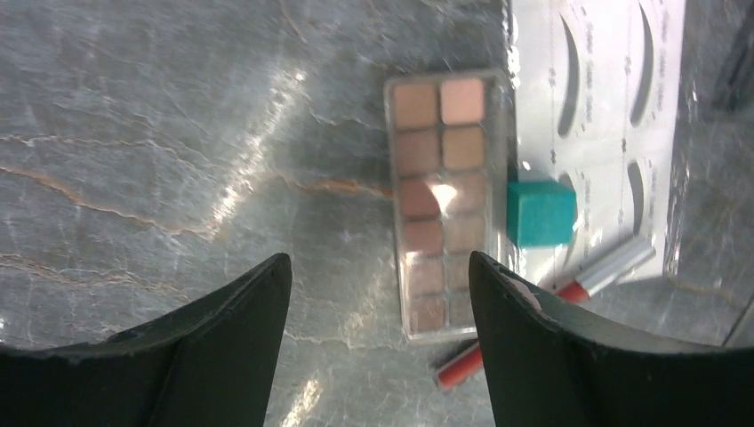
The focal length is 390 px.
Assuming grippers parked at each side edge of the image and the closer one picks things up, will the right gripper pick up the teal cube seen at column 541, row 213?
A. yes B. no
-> A
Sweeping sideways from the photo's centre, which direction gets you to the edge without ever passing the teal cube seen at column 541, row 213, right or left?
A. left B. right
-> A
